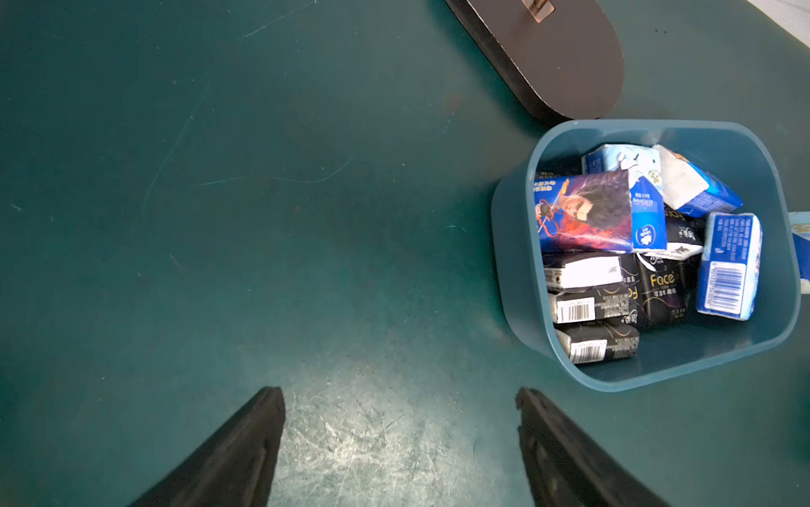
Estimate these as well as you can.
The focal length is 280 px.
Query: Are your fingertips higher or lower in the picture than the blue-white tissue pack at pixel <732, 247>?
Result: lower
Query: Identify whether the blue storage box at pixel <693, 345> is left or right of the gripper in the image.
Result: right
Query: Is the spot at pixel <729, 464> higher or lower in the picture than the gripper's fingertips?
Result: lower
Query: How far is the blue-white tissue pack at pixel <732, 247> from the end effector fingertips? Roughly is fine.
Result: 28 centimeters
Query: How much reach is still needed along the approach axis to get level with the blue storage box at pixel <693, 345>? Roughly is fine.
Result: 9 centimeters
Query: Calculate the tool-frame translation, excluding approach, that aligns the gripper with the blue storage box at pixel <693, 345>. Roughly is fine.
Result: 22 centimeters right, 7 centimeters down
